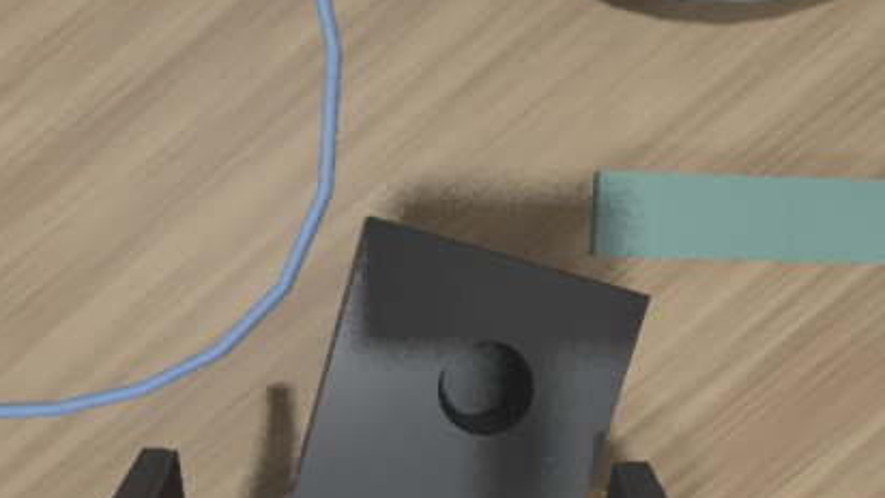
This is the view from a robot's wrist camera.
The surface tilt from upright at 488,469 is 90 degrees.
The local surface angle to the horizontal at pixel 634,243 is 0 degrees.
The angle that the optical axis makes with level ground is 83 degrees.
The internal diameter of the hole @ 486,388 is 21 mm.
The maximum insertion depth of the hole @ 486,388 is 19 mm.
